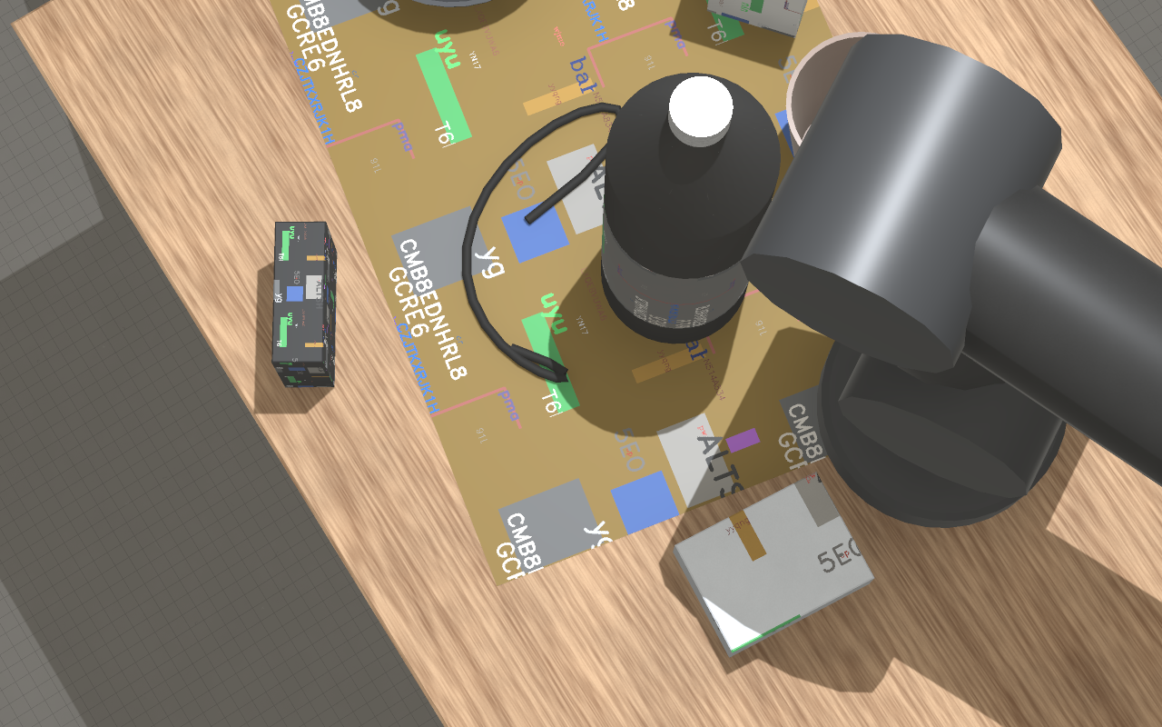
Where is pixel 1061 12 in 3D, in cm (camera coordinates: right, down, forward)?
(29.3, -21.4, 150.7)

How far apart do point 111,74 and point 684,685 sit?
50.3 centimetres

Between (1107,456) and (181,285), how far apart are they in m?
0.554

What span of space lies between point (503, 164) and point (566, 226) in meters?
0.053

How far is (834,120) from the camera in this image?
1123mm

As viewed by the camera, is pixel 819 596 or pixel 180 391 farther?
pixel 180 391

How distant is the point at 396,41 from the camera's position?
1502 mm

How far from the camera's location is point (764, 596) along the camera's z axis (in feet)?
4.598

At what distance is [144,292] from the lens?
2.274 meters

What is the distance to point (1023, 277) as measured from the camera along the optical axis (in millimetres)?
1101

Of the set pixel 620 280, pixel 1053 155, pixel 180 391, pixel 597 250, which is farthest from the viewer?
pixel 180 391

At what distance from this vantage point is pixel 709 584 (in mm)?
1403

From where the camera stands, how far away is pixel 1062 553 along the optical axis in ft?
4.713

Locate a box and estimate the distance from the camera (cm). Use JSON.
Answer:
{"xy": [304, 304], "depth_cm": 139.6}

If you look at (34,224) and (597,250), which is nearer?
(597,250)

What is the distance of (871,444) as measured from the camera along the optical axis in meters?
1.414

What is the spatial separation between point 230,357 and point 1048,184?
498mm

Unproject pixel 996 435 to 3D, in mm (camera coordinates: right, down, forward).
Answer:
(208, 36, 1243)
